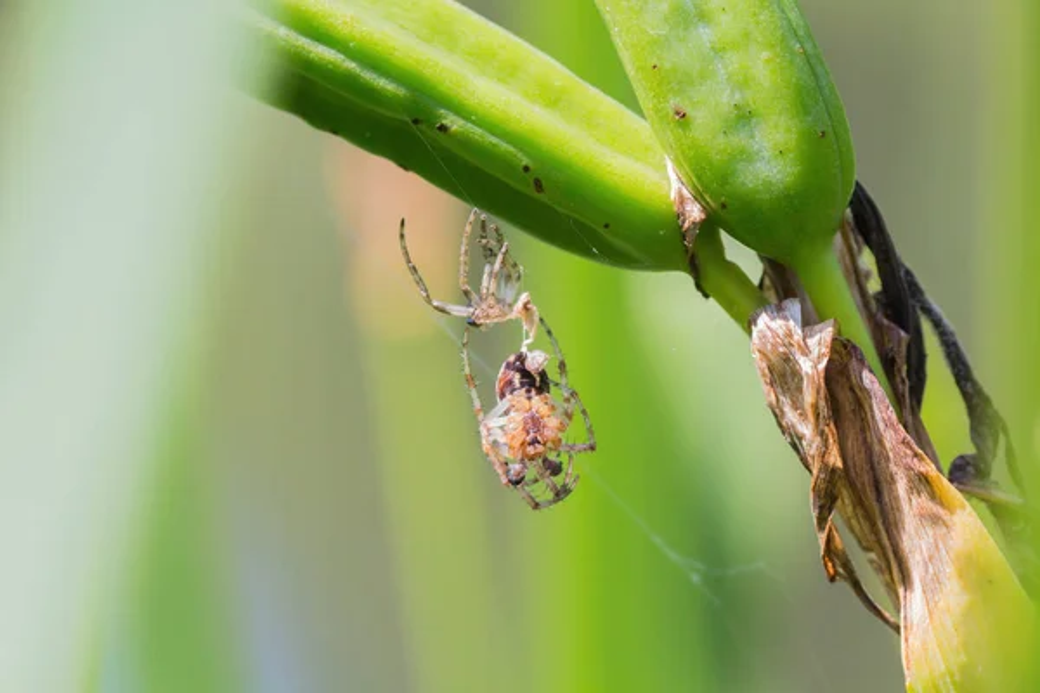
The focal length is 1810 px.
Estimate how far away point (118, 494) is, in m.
0.068
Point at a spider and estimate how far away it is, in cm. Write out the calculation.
Position in the image: (531, 425)
Edges: (515, 354), (548, 506)
Span in pixels = sqrt((548 - 515)^2 + (506 - 354)^2) = 156 px
Real span: about 1.2 cm
Depth = focal length * real span / span in pixels = 1810 * 1.2 / 156 = 13.9 cm
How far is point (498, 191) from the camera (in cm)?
8.7
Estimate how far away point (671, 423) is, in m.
0.098
